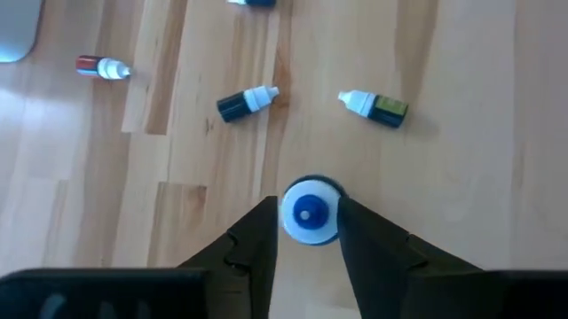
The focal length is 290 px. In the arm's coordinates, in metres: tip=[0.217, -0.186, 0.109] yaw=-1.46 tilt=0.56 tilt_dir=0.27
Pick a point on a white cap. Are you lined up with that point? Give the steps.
White cap: pixel (309, 213)
Where the gripper would land: (312, 212)
Offset right in the image ~ -0.001 m
Offset up in the image ~ 0.000 m
Image right, in the arm's axes = (cos(yaw), sin(yaw)) = (cos(-1.46), sin(-1.46)) = (0.111, -0.994)
Image up, in the arm's axes = (-sin(yaw), cos(yaw)) = (0.994, 0.111)
Move = offset right * image right + offset up * image up = -0.001 * (0.111, -0.994) + 0.000 * (0.994, 0.111) = (0.000, 0.001) m
New position = tip + move = (0.217, -0.186) + (0.000, 0.001) = (0.217, -0.185) m
Length of the move = sqrt(0.000**2 + 0.001**2) = 0.001 m
Lined up (within 0.02 m)? 0.001 < 0.02, so yes
